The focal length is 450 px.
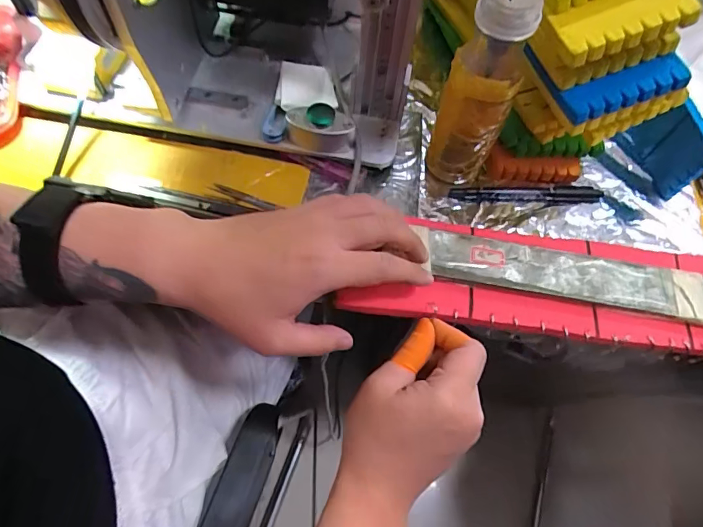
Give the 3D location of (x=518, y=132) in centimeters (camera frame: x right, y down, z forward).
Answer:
(15.1, -11.9, 40.8)

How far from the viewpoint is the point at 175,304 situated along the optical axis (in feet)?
0.935

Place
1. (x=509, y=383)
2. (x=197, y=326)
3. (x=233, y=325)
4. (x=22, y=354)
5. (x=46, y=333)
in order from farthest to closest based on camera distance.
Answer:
(x=509, y=383), (x=197, y=326), (x=46, y=333), (x=22, y=354), (x=233, y=325)

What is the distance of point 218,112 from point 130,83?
0.280 ft

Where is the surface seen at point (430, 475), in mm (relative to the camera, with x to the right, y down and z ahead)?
(54, 146, 312)

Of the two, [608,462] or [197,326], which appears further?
[608,462]

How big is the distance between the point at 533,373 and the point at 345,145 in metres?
0.690

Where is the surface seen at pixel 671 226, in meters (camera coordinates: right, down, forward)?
(0.293, -0.034, 0.413)

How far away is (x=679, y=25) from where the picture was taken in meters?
0.276

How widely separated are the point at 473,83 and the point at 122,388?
387 mm

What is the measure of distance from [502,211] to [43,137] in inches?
17.37

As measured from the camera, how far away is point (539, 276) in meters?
0.354

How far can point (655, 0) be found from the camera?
0.283 metres

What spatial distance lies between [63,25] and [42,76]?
0.430 ft

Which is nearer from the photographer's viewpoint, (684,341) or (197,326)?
(684,341)

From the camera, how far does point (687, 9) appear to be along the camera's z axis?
27.2 centimetres

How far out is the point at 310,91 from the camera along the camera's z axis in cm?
41.8

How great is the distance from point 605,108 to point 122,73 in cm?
40.4

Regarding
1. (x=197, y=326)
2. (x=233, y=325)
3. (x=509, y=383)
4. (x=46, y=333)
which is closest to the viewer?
(x=233, y=325)

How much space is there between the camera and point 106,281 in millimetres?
270

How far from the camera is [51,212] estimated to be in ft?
0.905

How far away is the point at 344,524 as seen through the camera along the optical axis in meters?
0.289

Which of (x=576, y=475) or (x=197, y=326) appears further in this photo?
(x=576, y=475)
